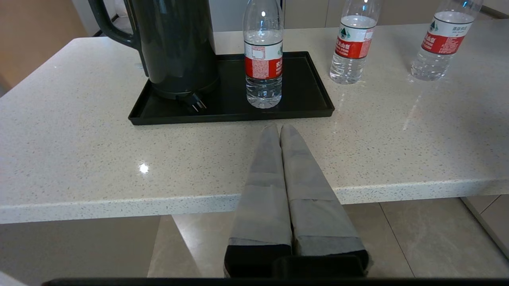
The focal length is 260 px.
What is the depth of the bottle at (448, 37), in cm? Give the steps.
Real size ≈ 6.4 cm
Edges: (429, 27), (460, 44)
Size in the image = sqrt((460 - 429)^2 + (44 - 27)^2) = 35 px
Distance = focal length * real size / size in the image = 260 * 6.4 / 35 = 47.5 cm
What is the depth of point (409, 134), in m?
0.414
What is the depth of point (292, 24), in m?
1.879
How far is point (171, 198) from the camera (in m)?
0.337
